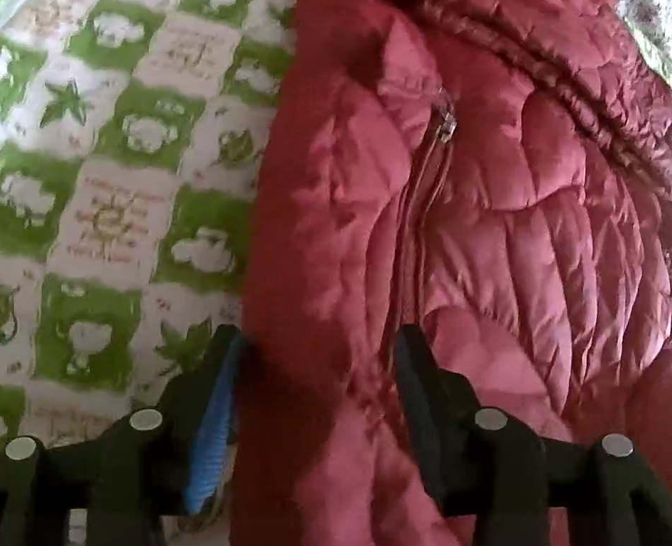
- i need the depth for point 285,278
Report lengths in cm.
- It's about 13.7 cm away.
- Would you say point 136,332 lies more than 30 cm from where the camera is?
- no
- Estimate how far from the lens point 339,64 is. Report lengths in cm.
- Estimated at 18.5 cm.
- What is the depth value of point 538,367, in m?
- Maybe 0.221 m.
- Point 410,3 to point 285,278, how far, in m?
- I'd say 0.198 m.
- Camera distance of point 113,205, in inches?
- It's roughly 6.4 in from the lens.
